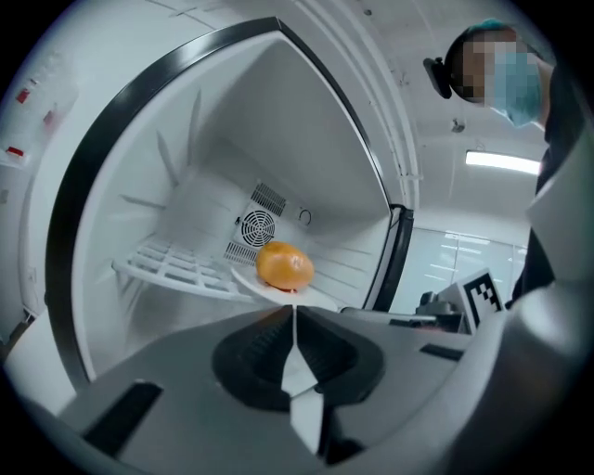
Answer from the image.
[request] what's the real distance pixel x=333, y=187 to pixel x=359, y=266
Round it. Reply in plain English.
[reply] In the real scene, pixel x=333, y=187 and pixel x=359, y=266 are separated by 7 inches, point to point.
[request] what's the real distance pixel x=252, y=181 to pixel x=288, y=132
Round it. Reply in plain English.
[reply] In the real scene, pixel x=252, y=181 and pixel x=288, y=132 are separated by 5 inches, point to point.
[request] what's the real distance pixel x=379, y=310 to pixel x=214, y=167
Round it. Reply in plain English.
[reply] In the real scene, pixel x=379, y=310 and pixel x=214, y=167 are separated by 17 inches, point to point.
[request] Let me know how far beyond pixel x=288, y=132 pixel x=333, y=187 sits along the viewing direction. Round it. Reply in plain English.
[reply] With pixel x=288, y=132 set to zero depth, pixel x=333, y=187 sits at 4 inches.
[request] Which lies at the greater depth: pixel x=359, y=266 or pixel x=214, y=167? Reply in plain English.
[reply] Given pixel x=359, y=266 and pixel x=214, y=167, the farther one from the lens is pixel x=359, y=266.
